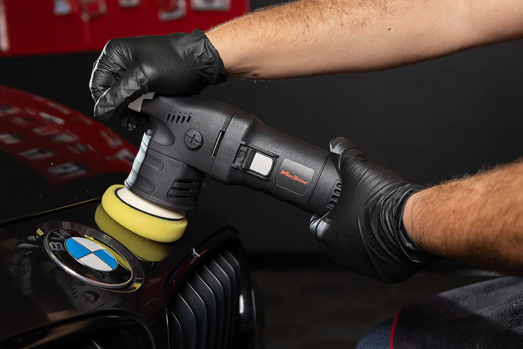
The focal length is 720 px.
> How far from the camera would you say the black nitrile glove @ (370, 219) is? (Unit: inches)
27.4 in
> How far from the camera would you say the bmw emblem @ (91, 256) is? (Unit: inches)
27.3 in
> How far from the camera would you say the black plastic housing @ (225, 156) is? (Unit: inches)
30.4 in
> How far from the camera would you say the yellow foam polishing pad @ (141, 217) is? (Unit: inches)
30.0 in
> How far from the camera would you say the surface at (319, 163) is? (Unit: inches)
30.4 in
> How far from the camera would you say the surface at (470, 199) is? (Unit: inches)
24.4 in
